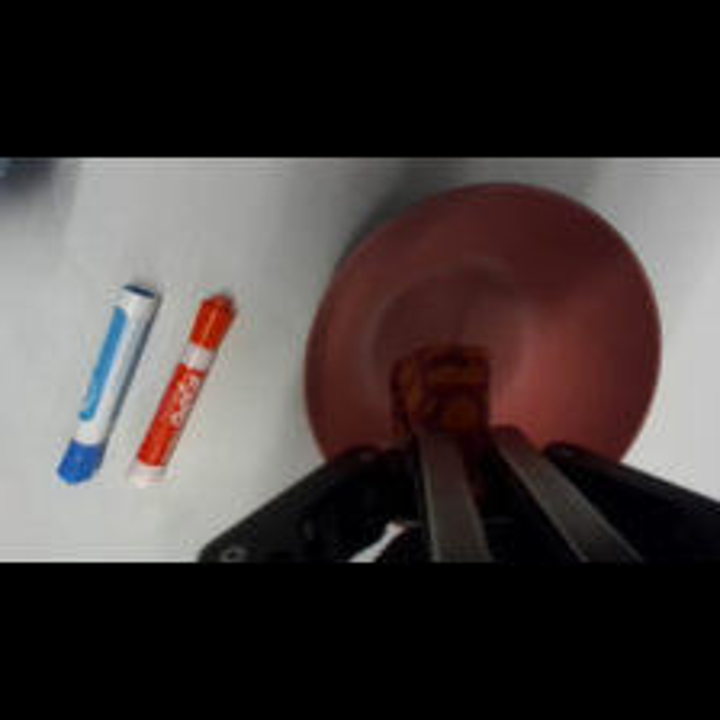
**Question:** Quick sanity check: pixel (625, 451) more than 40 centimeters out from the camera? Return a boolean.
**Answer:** false

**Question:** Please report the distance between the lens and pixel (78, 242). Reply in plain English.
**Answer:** It's 21.3 centimeters away.

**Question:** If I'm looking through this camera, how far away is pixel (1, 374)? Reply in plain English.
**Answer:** Estimated at 22.4 centimeters.

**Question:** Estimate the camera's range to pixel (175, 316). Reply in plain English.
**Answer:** Somewhere near 22.6 centimeters.

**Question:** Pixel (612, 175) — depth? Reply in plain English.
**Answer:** Approximately 23.2 centimeters.

